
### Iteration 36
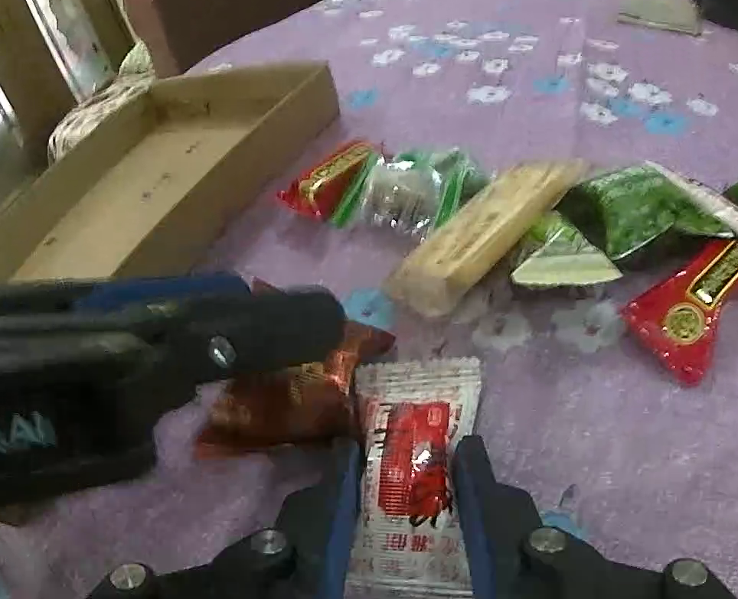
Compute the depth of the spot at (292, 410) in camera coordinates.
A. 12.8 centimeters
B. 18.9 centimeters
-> A
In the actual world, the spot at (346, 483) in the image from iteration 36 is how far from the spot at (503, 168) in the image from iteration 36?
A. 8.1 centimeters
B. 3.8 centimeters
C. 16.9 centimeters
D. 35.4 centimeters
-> C
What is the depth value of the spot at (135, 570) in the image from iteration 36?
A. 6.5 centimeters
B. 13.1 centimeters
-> A

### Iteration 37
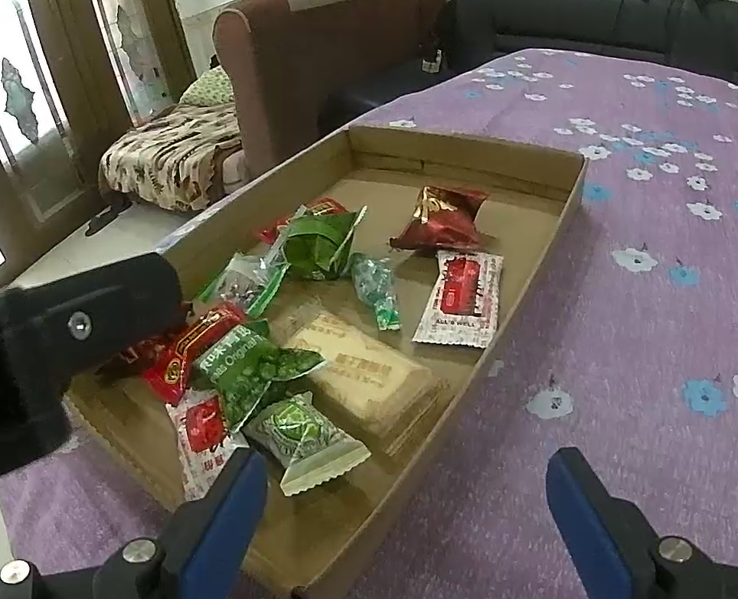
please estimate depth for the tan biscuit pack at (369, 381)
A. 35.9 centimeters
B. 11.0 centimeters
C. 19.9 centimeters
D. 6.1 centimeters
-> C
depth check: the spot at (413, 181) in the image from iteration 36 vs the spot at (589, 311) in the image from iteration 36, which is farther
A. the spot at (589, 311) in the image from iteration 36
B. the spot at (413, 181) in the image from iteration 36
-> B
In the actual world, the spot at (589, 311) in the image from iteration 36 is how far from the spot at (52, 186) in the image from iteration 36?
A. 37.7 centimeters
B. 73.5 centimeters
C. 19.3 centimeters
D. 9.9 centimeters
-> A
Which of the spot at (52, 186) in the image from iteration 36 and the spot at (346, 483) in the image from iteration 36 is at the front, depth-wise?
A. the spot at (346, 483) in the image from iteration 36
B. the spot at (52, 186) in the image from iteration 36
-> A
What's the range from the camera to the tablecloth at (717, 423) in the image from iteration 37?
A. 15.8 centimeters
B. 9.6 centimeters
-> A
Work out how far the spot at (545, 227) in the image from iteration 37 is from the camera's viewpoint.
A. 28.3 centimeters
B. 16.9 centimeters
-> A
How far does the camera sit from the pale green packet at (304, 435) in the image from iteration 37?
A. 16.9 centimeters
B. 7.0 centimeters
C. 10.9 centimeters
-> A
